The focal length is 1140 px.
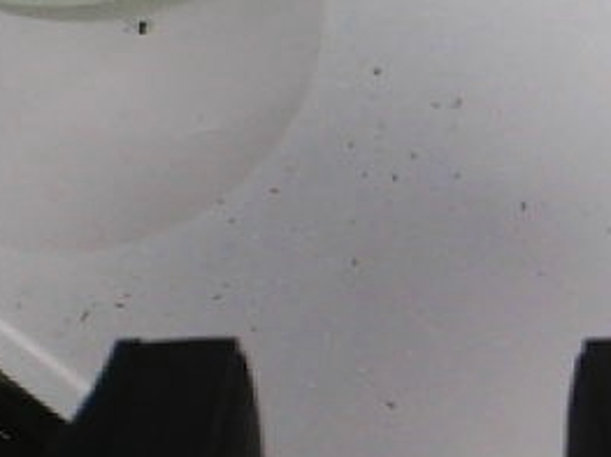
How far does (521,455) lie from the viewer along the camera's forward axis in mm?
289

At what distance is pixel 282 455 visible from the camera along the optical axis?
11.49 inches

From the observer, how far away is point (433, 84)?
1.008ft

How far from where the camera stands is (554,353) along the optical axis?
293 millimetres

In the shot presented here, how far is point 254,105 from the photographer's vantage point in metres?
0.308

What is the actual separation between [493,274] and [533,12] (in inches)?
2.92

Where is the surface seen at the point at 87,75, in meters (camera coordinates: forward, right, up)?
(0.311, -0.059, 0.041)

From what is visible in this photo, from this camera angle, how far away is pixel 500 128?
11.98 inches

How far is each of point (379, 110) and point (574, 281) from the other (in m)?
0.069

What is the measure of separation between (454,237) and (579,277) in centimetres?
3.4

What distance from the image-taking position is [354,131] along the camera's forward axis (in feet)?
1.003

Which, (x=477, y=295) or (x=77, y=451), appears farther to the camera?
(x=477, y=295)

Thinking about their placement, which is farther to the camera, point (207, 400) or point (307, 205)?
point (307, 205)

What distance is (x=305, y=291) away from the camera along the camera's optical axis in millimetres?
299

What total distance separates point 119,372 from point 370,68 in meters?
0.213

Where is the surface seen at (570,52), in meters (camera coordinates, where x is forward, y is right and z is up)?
(0.307, 0.073, 0.048)

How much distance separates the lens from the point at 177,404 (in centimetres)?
10.0

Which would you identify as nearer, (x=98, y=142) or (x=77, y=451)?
(x=77, y=451)

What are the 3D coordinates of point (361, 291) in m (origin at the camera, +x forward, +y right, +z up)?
(0.298, 0.015, -0.016)

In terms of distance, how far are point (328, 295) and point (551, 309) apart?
58 millimetres

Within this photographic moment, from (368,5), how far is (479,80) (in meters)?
0.037
